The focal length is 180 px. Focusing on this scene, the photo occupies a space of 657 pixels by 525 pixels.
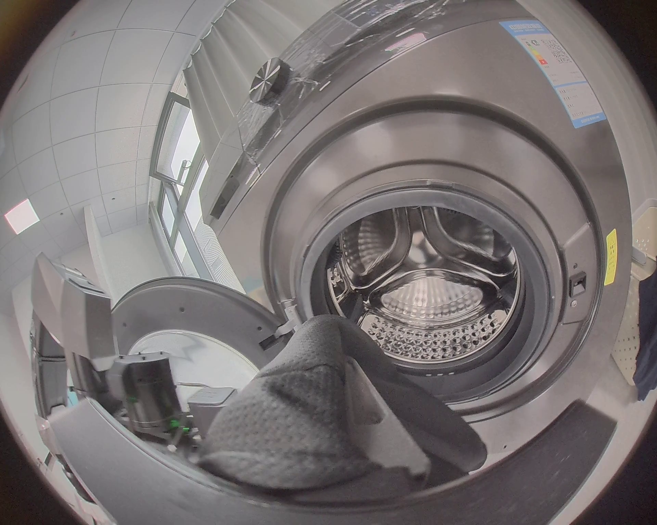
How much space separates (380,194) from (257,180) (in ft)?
0.518

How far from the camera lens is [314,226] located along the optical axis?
207mm

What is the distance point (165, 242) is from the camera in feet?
7.933

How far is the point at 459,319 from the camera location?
401 mm

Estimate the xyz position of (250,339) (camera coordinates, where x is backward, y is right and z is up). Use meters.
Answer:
(-0.252, -0.122, -0.121)

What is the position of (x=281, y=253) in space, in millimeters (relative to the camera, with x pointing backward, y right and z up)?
(-253, -69, 13)

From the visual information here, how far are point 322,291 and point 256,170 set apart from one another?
203 mm

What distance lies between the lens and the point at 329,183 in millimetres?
177

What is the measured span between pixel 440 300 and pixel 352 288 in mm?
269

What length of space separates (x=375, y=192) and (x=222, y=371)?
332mm

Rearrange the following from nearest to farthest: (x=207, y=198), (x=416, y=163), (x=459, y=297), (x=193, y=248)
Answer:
(x=416, y=163) < (x=207, y=198) < (x=459, y=297) < (x=193, y=248)

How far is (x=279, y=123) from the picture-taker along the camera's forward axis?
15.9cm

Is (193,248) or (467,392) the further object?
(193,248)

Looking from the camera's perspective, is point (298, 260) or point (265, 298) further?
point (265, 298)

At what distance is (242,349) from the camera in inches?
9.72

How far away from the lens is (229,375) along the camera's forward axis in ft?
0.774

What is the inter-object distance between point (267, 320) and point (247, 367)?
0.290 feet

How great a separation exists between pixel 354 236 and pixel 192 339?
45.3cm

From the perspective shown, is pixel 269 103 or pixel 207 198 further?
pixel 207 198

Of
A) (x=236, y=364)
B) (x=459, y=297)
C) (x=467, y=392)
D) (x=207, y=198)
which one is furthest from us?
(x=459, y=297)

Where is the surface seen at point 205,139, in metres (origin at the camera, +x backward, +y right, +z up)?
(-0.930, -0.869, 0.864)

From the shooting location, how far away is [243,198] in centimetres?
23.6

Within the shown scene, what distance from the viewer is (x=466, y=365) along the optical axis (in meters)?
0.220
